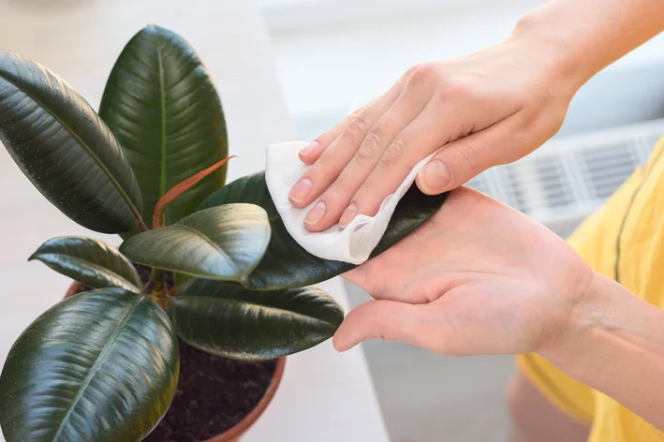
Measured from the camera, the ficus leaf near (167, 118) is 55.8 cm away.
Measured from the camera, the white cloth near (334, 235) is 57.6 cm away.
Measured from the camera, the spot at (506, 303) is 61.3 cm away.
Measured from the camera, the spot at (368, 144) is 63.7 cm away.
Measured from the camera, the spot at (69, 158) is 49.2 cm away.
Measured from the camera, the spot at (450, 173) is 60.8 cm away.
